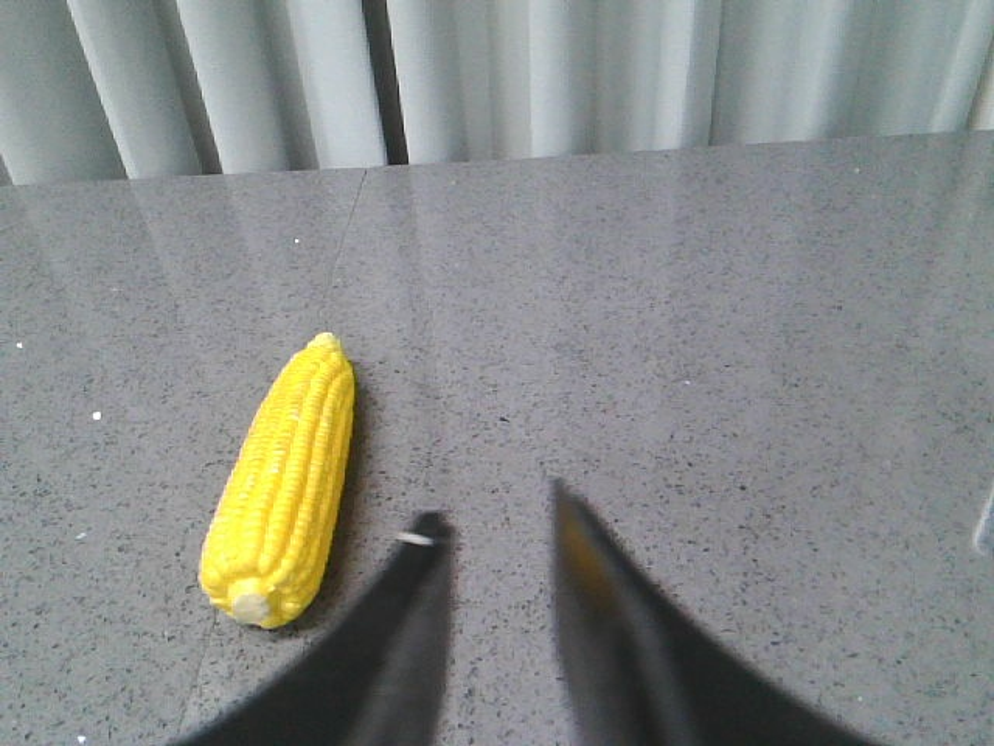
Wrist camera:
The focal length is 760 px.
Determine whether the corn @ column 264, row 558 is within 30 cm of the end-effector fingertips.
yes
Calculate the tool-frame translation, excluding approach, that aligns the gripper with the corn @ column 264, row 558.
9.1 cm to the left, then 10.5 cm down
